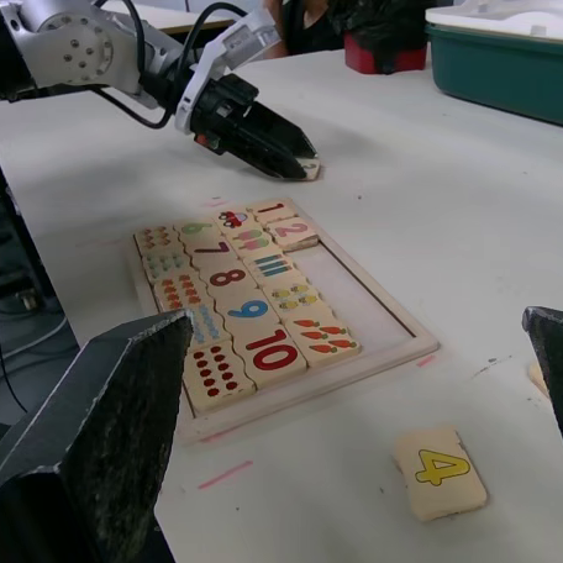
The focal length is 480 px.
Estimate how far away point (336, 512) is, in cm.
17.3
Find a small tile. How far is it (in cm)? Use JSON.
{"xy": [294, 233], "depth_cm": 32.9}
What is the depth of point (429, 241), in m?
0.32
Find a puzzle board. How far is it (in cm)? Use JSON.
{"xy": [294, 324], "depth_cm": 25.2}
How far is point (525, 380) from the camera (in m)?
0.22
